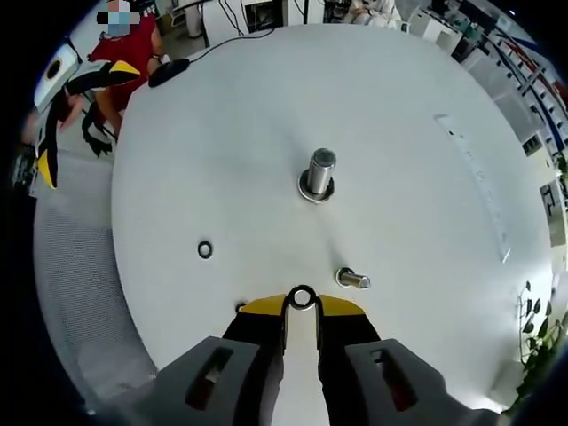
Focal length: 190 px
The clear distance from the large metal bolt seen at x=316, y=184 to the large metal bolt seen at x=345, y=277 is 6.7 centimeters.
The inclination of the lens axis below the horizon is 75 degrees.
